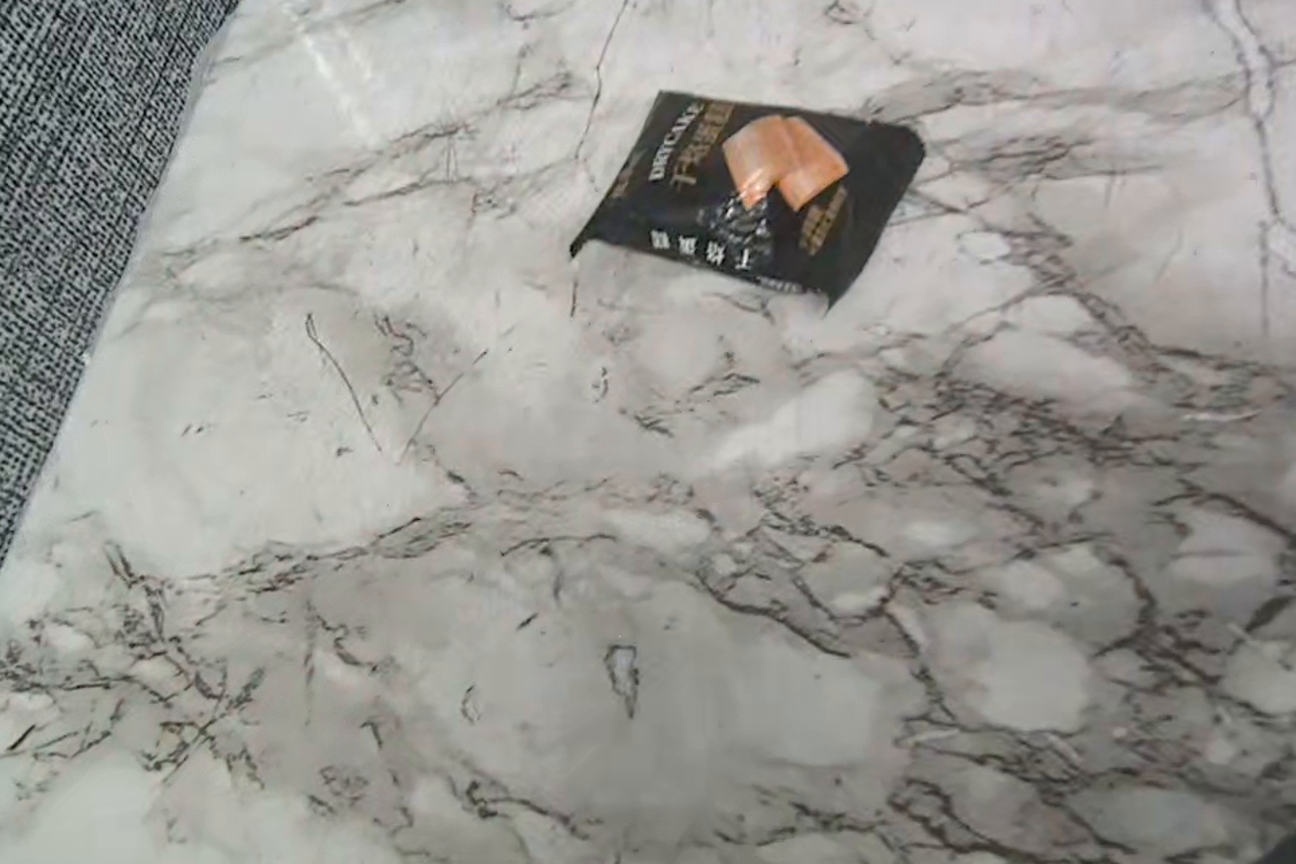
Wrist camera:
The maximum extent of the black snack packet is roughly 7 centimetres.
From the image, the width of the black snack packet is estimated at 4 centimetres.
